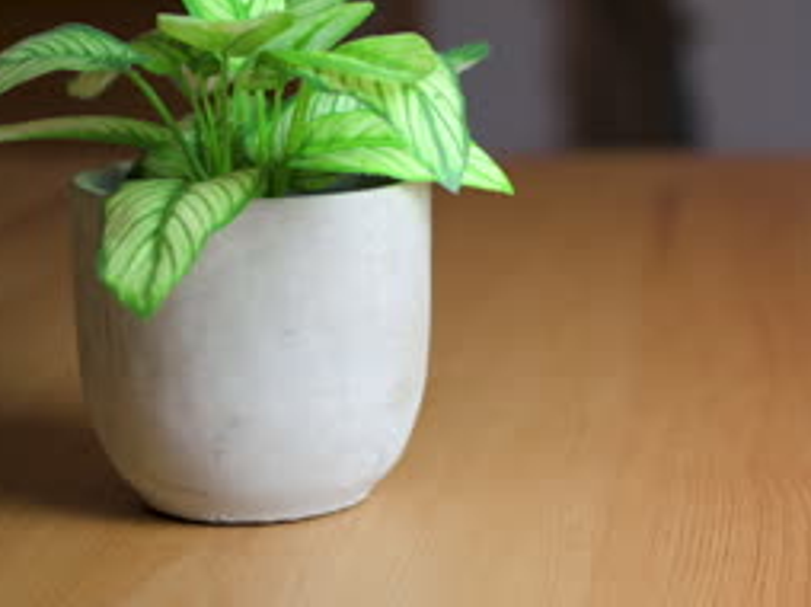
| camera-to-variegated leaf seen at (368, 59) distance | 102.5 cm |
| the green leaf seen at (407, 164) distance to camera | 104.1 cm |
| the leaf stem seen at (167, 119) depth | 108.4 cm |
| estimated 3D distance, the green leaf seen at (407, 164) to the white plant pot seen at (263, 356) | 8.9 cm |
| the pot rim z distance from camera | 109.8 cm |
